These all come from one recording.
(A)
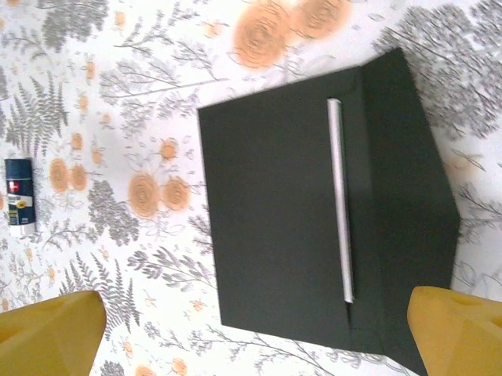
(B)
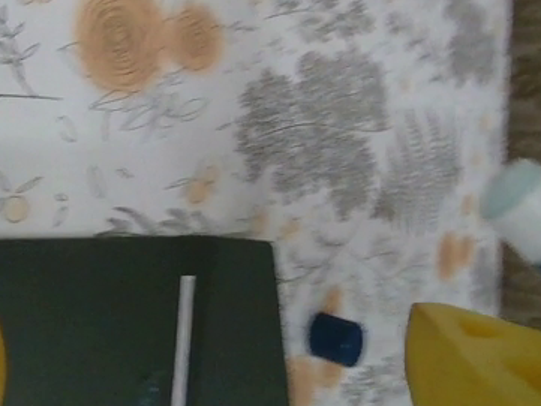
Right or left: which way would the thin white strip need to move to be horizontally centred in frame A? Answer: left
